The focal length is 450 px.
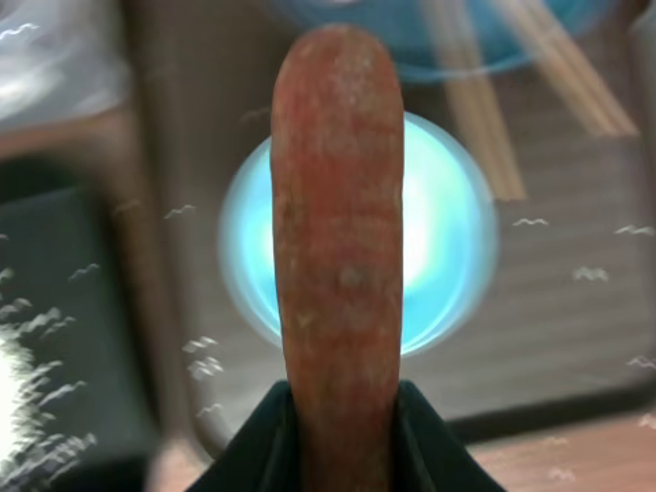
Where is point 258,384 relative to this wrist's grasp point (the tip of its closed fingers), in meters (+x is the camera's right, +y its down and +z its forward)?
(-0.040, 0.045, 0.158)

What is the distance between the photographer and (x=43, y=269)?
25.4cm

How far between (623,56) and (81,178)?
1.076 feet

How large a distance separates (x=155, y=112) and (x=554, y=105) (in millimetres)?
237

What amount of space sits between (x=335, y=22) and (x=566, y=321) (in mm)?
222

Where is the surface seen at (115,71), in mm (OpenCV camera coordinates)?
(-124, -102, 261)

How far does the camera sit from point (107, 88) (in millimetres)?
261

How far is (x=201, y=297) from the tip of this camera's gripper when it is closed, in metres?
0.176

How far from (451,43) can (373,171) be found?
0.228m

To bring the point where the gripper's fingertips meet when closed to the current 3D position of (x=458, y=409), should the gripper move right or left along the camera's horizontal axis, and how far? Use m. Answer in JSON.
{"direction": "right", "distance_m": 0.074}

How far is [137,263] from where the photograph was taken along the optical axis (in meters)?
0.255

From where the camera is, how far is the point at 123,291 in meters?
0.254

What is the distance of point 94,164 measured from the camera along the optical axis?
0.259 metres

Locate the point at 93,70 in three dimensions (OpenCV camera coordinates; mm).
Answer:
(-137, -103, 262)

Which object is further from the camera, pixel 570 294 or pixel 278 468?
pixel 570 294

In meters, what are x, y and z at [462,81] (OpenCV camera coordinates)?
(0.081, -0.099, 0.263)

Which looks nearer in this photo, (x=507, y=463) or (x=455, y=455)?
(x=455, y=455)

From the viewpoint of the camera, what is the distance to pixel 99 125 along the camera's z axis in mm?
260

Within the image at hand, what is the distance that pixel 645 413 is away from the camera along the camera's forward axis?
25.2 centimetres

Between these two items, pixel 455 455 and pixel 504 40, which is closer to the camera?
pixel 455 455

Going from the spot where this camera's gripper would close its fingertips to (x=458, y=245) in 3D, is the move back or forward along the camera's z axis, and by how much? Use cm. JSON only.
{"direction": "forward", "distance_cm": 12.2}

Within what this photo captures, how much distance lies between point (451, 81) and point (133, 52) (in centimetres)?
18.9

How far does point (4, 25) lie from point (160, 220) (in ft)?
0.455

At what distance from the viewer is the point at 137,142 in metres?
0.259

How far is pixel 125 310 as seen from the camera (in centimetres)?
25.3
